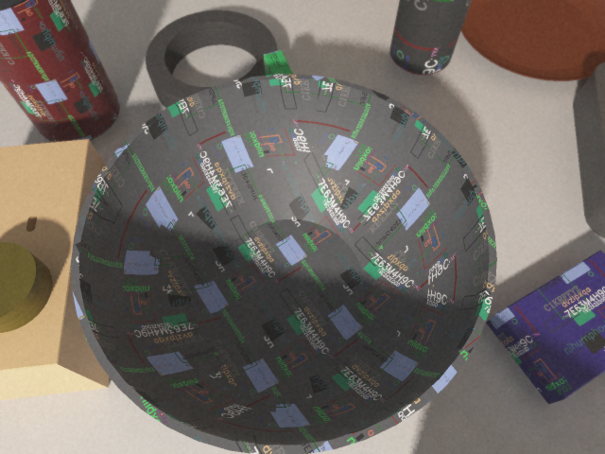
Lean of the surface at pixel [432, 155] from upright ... 13 deg
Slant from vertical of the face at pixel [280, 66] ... 90 deg
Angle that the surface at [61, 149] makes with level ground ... 0 deg
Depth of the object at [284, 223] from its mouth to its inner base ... 81 mm
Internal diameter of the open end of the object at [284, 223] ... 199 mm
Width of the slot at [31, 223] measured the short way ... 5 mm
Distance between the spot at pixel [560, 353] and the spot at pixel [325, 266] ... 145 mm
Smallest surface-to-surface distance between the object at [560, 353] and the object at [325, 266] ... 43 mm
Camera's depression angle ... 61 deg
